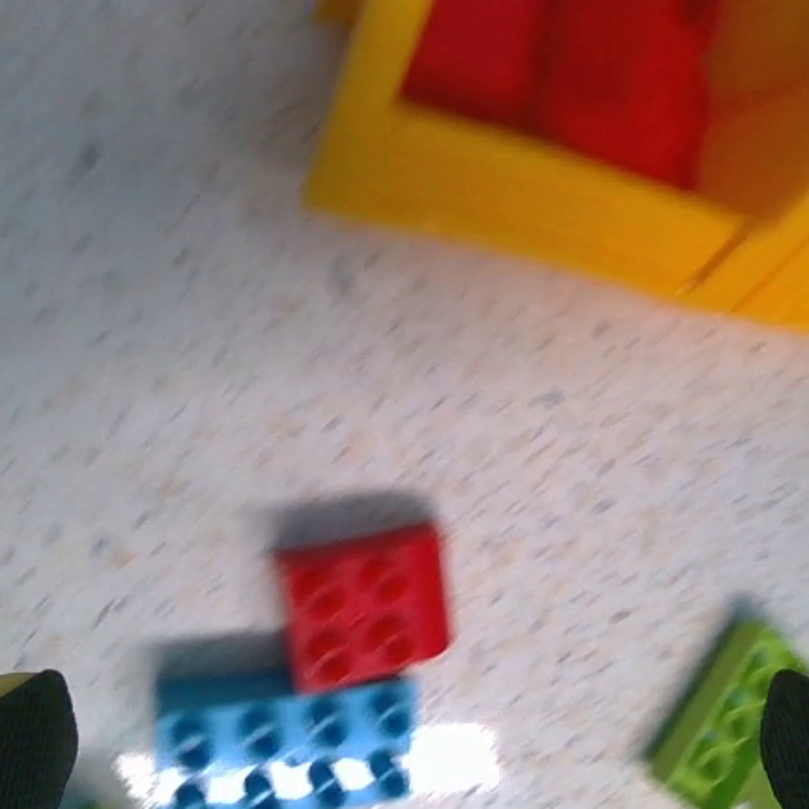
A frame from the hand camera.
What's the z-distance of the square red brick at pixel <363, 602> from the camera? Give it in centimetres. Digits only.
18.0

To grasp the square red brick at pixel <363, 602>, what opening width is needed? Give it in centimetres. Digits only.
4.3

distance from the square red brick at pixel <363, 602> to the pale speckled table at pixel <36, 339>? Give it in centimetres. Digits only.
9.8

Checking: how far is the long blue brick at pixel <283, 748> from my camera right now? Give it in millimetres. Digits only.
171

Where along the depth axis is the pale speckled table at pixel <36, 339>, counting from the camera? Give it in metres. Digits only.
0.164

